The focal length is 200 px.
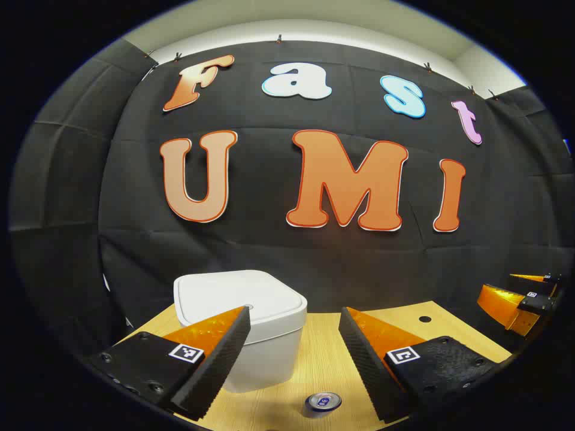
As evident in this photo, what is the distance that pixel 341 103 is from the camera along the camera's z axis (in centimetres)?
51.4

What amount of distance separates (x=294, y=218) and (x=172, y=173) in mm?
450

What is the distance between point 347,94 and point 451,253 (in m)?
0.795

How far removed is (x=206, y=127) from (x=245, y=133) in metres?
0.151

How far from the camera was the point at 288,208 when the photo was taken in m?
0.554

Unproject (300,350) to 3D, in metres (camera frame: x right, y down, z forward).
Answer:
(0.035, 0.449, 0.431)

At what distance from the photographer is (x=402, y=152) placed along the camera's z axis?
0.508m

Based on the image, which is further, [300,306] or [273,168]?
[273,168]

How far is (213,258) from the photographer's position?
609 mm

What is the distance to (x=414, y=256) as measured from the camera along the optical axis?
1.853ft

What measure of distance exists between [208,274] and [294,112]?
0.571 metres

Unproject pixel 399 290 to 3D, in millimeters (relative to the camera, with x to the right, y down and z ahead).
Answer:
(427, 323, 594)

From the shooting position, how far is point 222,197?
553 mm

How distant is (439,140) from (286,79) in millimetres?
616

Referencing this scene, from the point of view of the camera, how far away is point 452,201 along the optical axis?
1.708 feet

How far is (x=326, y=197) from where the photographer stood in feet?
1.774

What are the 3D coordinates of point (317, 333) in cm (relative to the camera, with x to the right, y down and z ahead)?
(9.4, 43.8, 51.5)

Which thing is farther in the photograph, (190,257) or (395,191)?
(190,257)

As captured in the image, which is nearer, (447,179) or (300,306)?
(300,306)

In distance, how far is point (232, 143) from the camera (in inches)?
20.45

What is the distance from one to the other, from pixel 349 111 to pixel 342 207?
36.0 cm
